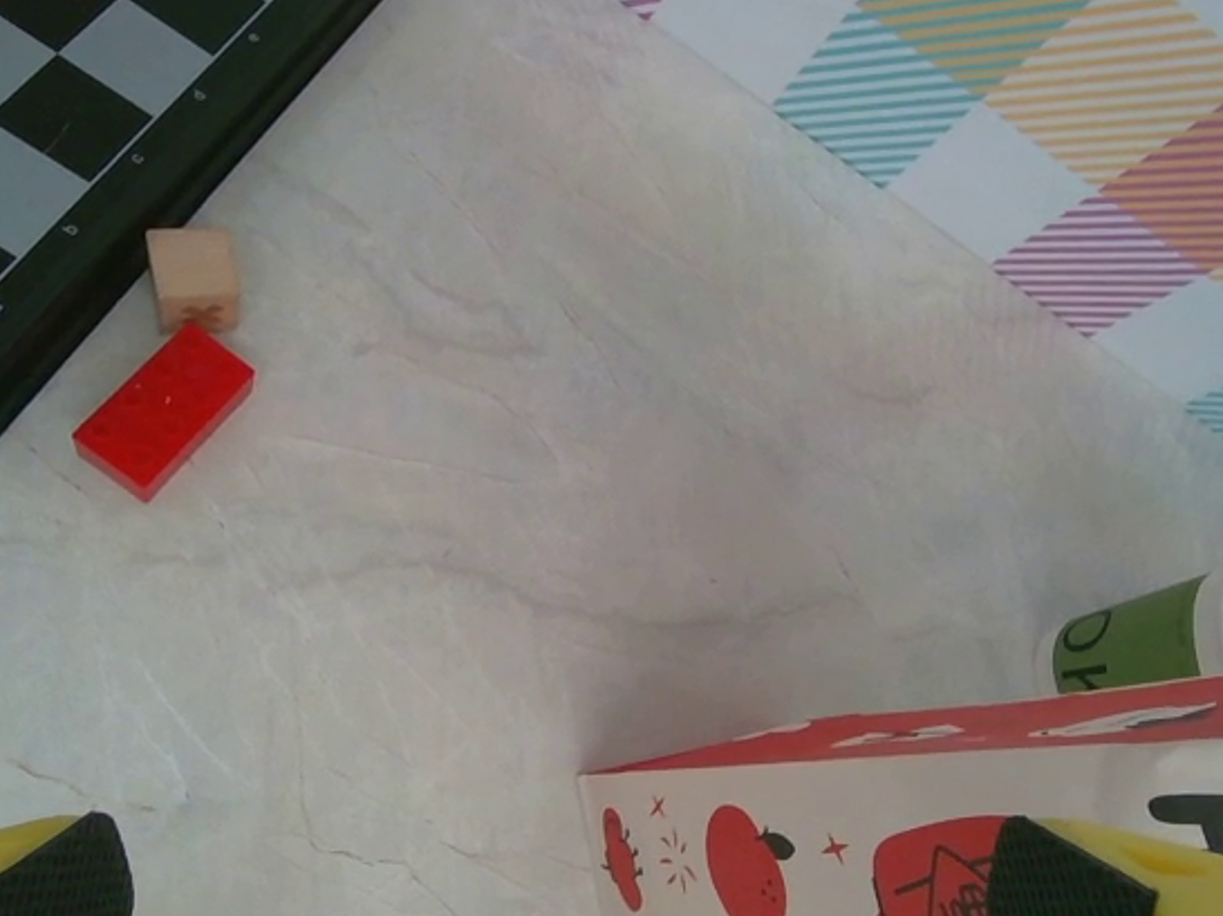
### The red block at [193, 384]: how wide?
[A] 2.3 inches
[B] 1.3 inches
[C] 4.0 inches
[B]

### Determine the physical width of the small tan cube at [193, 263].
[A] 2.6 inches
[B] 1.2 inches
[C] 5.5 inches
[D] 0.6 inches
[B]

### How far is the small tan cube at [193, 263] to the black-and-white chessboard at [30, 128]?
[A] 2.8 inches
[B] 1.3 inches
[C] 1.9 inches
[A]

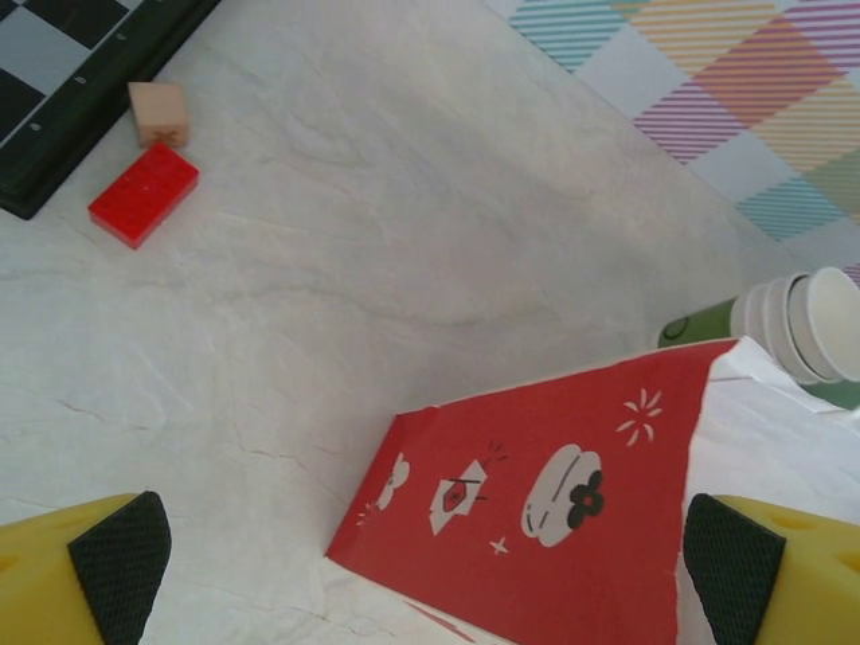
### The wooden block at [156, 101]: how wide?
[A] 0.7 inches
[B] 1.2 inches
[B]

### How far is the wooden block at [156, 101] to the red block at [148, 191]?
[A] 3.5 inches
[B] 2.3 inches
[B]

